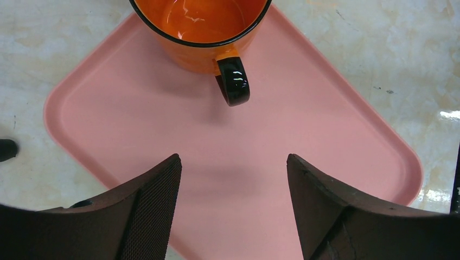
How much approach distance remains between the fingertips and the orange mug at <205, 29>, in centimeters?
Approx. 12.8 cm.
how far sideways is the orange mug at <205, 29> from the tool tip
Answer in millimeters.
Close to 27 mm to the left.
